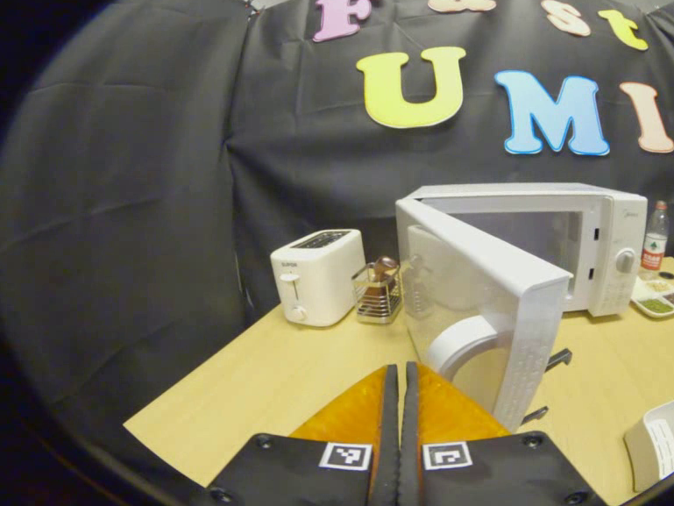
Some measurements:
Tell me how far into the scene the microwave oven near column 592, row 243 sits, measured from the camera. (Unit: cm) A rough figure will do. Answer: 33 cm
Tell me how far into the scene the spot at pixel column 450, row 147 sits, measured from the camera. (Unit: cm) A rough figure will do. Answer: 70 cm
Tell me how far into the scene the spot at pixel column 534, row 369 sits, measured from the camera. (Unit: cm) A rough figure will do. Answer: 11 cm
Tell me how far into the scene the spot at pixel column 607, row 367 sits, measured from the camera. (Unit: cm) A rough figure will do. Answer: 24 cm
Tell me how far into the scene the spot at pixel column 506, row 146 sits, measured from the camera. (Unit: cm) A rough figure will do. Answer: 64 cm
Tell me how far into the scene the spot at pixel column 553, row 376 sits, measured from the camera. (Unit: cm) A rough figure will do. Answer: 28 cm
